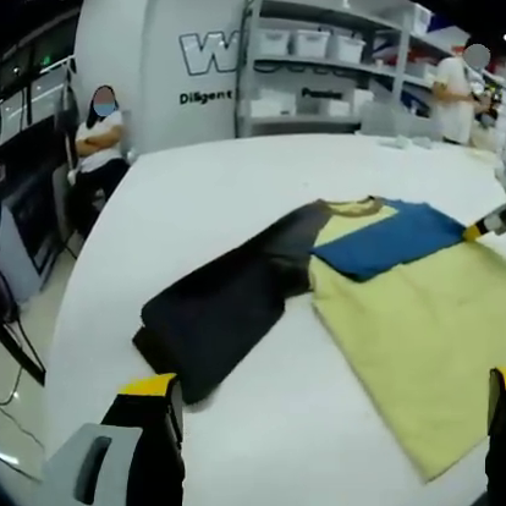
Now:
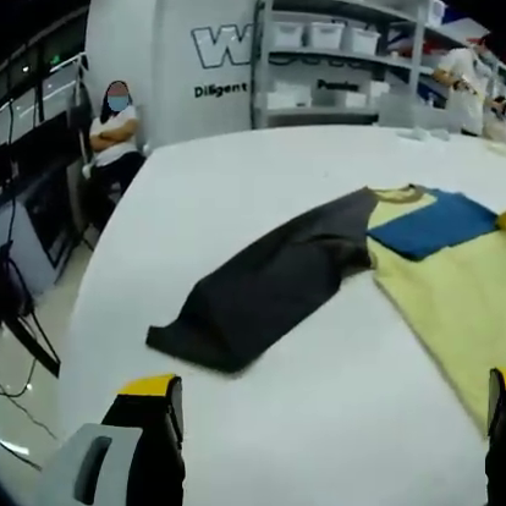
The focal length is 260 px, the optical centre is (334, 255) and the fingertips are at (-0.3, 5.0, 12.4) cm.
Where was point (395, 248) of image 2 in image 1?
[339, 268]
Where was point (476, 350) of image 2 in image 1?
[423, 378]
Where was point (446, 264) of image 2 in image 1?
[397, 284]
